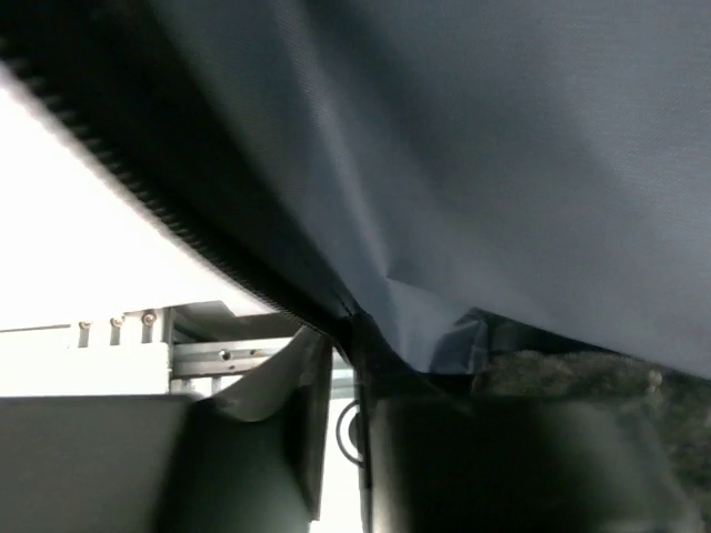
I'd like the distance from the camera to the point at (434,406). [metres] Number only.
0.034

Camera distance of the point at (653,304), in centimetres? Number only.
17.5

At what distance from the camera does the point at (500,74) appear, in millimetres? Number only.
112

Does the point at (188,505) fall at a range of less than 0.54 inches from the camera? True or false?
False.

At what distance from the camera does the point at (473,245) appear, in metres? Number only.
0.172

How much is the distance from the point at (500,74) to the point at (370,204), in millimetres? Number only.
65

